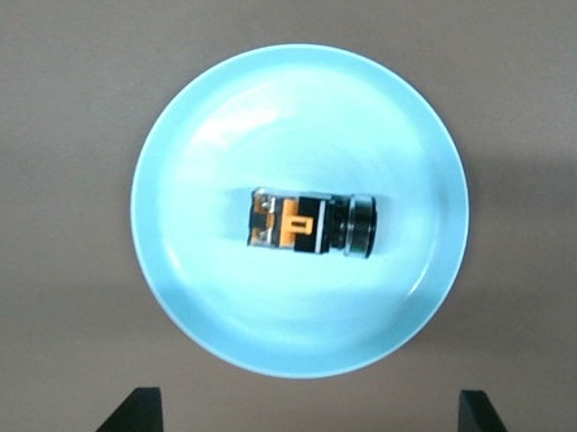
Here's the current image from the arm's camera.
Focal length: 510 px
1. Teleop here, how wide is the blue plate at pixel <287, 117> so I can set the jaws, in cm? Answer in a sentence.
From the image, the width of the blue plate at pixel <287, 117> is estimated at 18.5 cm.
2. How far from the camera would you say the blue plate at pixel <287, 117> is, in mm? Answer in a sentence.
The range from the camera to the blue plate at pixel <287, 117> is 279 mm.
